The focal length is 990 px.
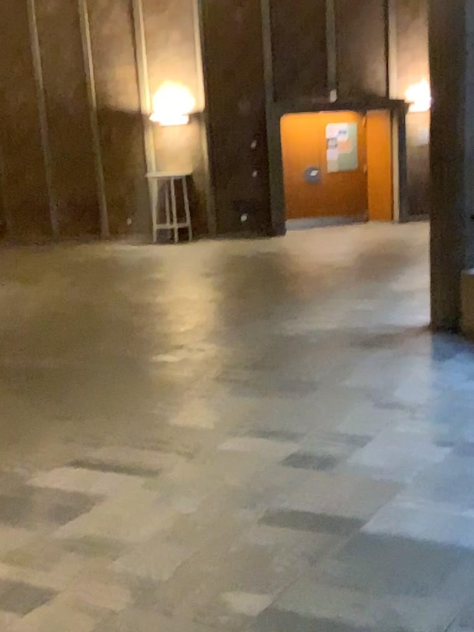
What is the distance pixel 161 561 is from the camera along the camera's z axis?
379cm

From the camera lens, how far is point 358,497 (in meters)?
4.37

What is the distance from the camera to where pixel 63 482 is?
15.6ft

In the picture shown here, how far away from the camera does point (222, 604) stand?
11.2 ft

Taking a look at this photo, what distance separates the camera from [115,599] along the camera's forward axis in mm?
3489
